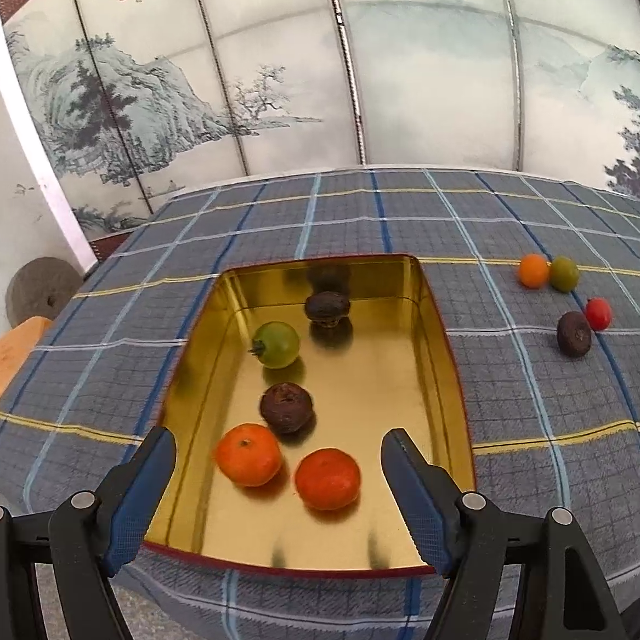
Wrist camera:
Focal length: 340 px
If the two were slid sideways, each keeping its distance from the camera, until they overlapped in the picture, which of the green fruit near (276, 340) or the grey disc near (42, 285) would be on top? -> The green fruit
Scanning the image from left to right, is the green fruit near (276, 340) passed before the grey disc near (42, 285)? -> No
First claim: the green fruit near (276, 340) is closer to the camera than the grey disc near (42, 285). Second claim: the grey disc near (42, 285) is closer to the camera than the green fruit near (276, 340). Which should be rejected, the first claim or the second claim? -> The second claim
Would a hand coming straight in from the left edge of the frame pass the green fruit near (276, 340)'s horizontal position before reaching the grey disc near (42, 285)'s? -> No
